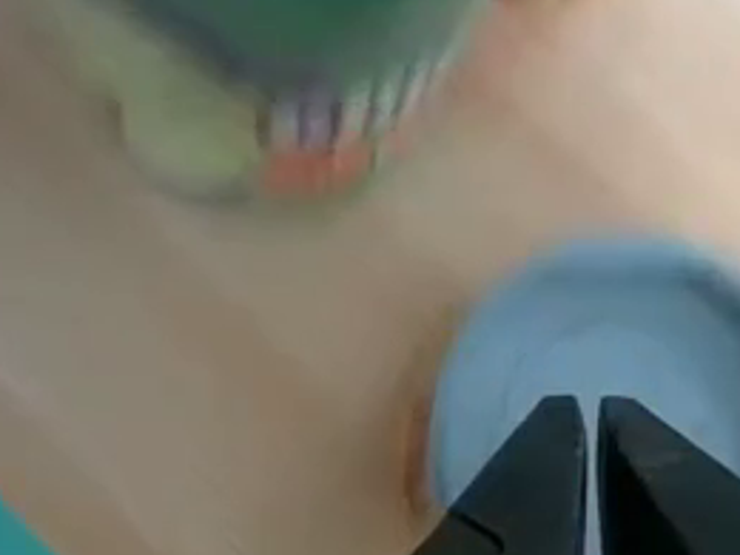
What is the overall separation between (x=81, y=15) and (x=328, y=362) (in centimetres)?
7.3

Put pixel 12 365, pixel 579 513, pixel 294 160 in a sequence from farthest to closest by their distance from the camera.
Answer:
pixel 12 365, pixel 294 160, pixel 579 513

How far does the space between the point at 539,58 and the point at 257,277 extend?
0.226 feet

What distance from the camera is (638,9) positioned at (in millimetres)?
185

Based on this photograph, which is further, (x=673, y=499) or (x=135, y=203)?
(x=135, y=203)

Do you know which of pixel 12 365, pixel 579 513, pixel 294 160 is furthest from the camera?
pixel 12 365

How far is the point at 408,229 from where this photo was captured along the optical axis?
0.561ft

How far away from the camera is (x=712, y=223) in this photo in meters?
0.179

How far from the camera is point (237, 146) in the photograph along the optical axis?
13.3 cm

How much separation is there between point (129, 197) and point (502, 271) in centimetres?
6.6

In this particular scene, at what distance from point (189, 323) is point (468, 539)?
102 millimetres

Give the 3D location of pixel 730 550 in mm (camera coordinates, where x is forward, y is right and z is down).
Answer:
(65, 27, 20)

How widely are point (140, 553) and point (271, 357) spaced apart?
3.7cm

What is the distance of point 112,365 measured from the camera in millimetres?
161

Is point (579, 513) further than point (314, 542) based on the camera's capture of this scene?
No

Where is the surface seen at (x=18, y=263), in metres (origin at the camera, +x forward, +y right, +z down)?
(0.162, -0.056, -0.002)

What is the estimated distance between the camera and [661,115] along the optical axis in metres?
0.181

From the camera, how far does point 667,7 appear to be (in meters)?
0.186

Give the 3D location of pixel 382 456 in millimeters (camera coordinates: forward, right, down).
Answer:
(163, 3, 31)

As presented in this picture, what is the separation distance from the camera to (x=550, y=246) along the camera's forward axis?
17.4 cm

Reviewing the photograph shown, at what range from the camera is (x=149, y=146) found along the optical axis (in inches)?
5.80

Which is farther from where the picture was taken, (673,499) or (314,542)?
(314,542)

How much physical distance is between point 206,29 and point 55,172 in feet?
0.251
